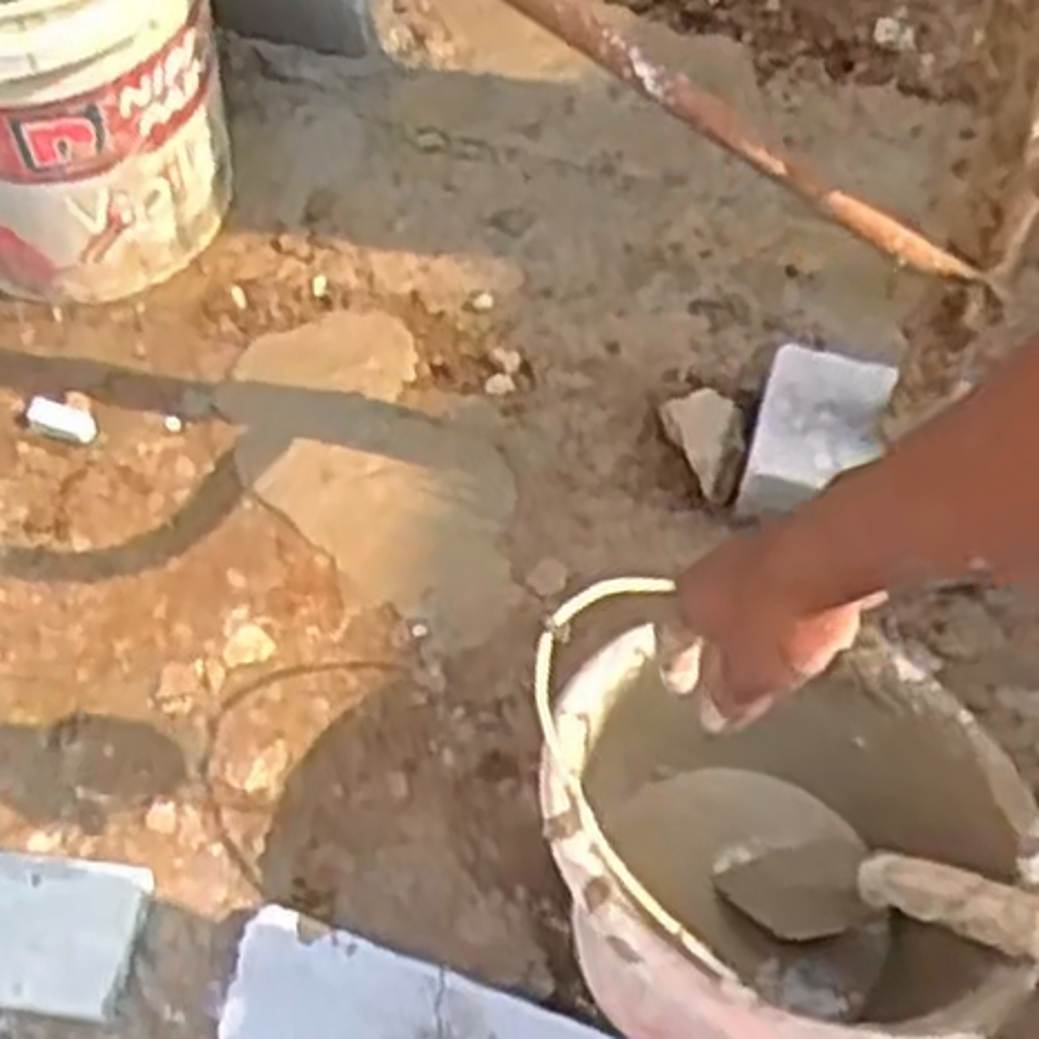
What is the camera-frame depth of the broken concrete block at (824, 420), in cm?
120.1
